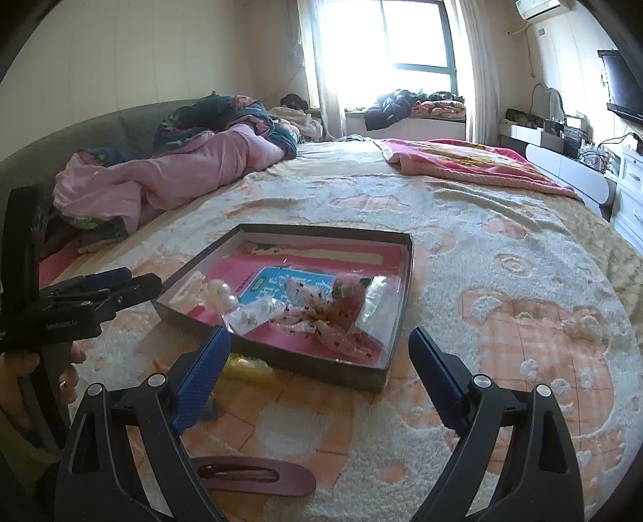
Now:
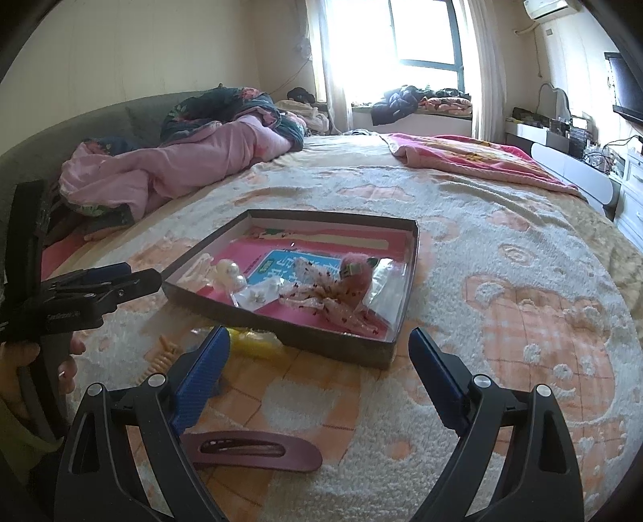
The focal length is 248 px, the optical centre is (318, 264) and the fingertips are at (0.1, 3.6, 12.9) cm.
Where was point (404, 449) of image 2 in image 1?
[397, 472]
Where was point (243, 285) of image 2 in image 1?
[234, 305]
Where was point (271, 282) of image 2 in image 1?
[263, 302]
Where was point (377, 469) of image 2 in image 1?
[370, 492]
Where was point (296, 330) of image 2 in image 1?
[287, 356]
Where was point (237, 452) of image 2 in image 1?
[232, 477]
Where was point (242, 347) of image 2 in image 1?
[234, 373]
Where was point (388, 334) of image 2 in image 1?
[381, 357]
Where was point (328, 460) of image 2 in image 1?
[322, 484]
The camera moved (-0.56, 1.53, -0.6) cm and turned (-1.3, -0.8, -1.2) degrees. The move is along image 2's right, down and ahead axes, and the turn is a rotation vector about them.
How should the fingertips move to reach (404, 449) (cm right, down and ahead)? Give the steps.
Same point in image 1: (397, 472)
Lens distortion: too large to triangulate
Depth ≈ 12.6 cm
Right of the camera ≈ 5.9 cm
Down from the camera ≈ 12.7 cm
Offset = (right, down, depth) − fingertips = (5.9, 12.7, 12.6) − (0.1, 3.6, 12.9) = (5.8, 9.1, -0.3) cm
Between the fingers? no
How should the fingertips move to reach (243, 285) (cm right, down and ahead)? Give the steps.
Same point in image 1: (234, 305)
Lens distortion: too large to triangulate
Depth ≈ 28.3 cm
Right of the camera ≈ -8.9 cm
Down from the camera ≈ 2.5 cm
Offset = (right, down, depth) − fingertips = (-8.9, 2.5, 28.3) − (0.1, 3.6, 12.9) = (-9.0, -1.1, 15.4) cm
Between the fingers? no
